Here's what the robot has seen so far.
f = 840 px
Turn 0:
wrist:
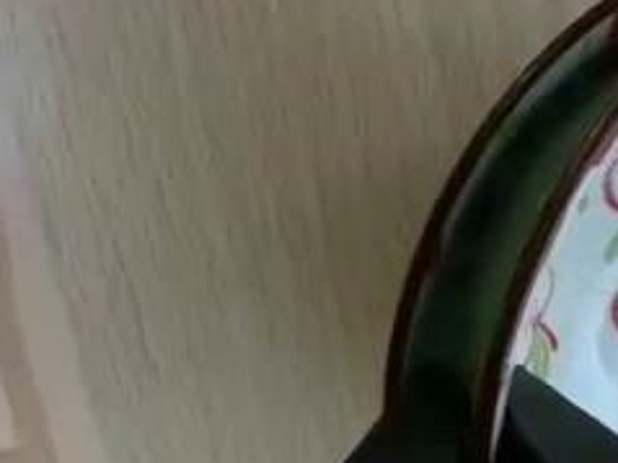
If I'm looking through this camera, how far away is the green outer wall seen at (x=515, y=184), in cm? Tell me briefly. Roughly 10.1 centimetres.
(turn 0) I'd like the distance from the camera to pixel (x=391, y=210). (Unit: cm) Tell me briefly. 15.9 centimetres, roughly.
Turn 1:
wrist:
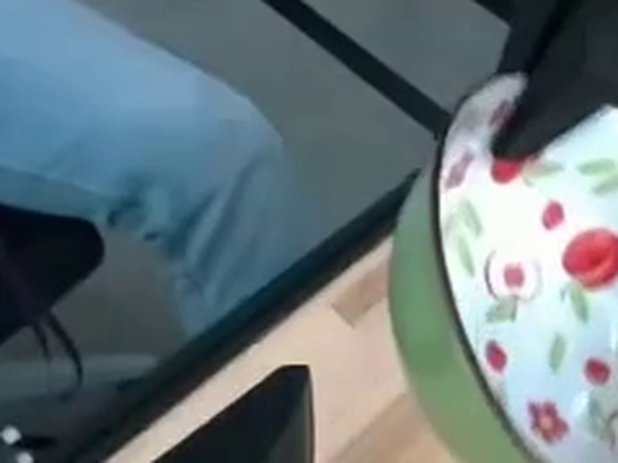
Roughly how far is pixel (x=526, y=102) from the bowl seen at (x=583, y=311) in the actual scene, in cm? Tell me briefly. Close to 7.0 centimetres.
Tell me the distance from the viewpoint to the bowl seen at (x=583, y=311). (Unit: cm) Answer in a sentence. I'd say 24.2 centimetres.
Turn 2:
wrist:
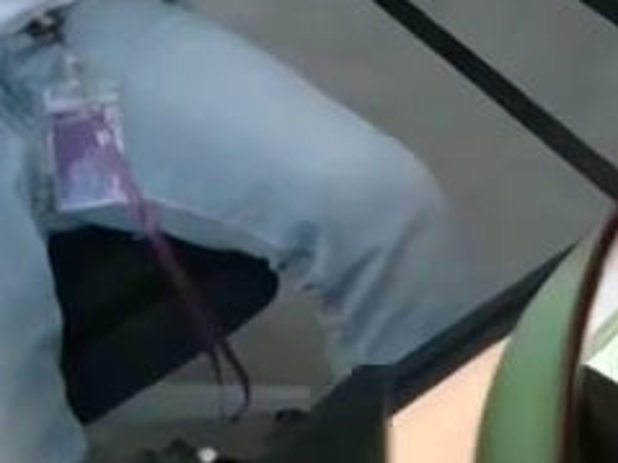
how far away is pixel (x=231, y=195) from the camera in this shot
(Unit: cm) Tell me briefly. Maybe 73.8 centimetres.
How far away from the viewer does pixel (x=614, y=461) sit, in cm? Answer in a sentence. Pixel (x=614, y=461) sits about 8.0 centimetres away.
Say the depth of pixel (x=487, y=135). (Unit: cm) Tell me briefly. 167.7 centimetres.
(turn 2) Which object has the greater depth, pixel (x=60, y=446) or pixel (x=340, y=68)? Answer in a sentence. My answer is pixel (x=340, y=68).
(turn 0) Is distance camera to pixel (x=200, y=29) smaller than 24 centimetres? Yep
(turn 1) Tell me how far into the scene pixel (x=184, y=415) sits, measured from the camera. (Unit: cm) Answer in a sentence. That's 36.4 centimetres.
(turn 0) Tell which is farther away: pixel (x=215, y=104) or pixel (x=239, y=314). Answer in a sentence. Pixel (x=239, y=314) is the farther one.
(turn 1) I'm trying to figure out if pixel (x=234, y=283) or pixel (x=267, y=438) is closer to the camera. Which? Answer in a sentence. That's pixel (x=267, y=438).
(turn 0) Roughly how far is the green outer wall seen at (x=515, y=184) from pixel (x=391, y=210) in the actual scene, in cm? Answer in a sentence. They're about 5.8 centimetres apart.
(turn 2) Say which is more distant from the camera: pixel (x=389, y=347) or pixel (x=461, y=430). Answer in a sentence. The farther one is pixel (x=389, y=347).
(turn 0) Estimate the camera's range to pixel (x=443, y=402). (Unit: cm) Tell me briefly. About 9.1 centimetres from the camera.
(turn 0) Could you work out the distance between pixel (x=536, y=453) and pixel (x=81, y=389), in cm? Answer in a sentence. The distance is about 24.9 centimetres.
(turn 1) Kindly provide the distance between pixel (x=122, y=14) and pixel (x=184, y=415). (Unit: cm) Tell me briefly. Best guess: 154.3 centimetres.
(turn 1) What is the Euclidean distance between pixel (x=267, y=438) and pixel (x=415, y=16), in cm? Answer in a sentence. I get 185.6 centimetres.
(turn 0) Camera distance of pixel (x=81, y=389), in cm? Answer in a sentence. It's roughly 30.3 centimetres from the lens.
